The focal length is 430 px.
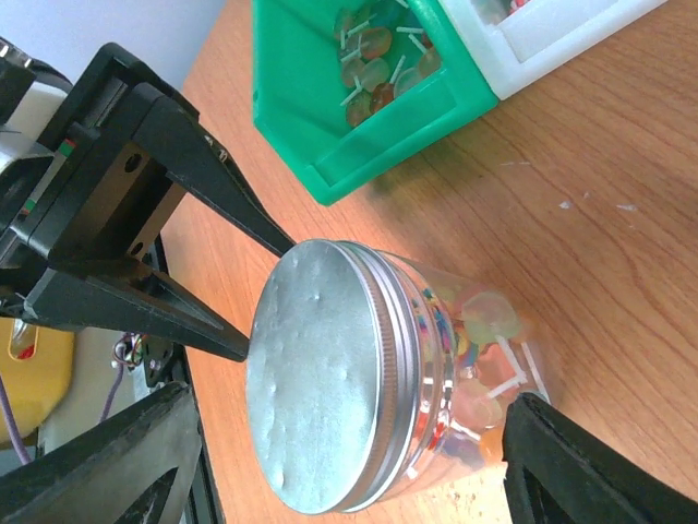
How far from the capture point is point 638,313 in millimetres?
164

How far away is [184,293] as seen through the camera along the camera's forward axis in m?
0.20

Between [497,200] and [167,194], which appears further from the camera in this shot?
[497,200]

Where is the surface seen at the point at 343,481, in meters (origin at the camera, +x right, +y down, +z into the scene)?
(-0.002, 0.059, 0.113)

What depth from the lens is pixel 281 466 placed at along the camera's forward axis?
13.5 centimetres

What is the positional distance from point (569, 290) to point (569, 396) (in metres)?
0.04

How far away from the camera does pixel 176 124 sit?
0.486 feet

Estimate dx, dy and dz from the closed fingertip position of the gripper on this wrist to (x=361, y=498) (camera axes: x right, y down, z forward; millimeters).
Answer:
(2, 31, 21)

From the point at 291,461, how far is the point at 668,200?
6.67 inches

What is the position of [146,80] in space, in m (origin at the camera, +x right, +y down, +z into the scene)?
(-0.074, -0.066, 0.155)

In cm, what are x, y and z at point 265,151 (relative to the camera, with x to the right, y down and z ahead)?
(-7.7, -10.1, 39.2)

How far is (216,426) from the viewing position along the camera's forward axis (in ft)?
1.18

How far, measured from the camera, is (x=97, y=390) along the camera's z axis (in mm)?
590

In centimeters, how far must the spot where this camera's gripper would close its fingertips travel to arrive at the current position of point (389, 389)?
1.7

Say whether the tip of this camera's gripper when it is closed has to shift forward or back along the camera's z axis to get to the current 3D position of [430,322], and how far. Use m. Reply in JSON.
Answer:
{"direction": "forward", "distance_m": 0.028}

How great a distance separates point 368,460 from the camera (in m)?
0.11

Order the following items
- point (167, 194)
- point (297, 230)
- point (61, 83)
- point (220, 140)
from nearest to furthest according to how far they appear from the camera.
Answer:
1. point (61, 83)
2. point (167, 194)
3. point (297, 230)
4. point (220, 140)

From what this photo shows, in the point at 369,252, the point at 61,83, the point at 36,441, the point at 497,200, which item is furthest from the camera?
the point at 36,441

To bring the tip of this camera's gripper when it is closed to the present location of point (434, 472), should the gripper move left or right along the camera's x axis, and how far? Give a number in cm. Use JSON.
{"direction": "right", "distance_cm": 2.5}

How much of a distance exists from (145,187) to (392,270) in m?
0.12

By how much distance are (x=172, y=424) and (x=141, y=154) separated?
4.33 inches

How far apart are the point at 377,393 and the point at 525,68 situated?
0.505 feet

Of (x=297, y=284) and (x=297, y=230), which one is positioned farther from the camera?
(x=297, y=230)

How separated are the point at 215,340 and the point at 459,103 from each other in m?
0.15

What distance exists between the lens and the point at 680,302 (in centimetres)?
15.6

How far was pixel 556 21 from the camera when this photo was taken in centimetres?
17.0

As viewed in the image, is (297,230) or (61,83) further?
(297,230)
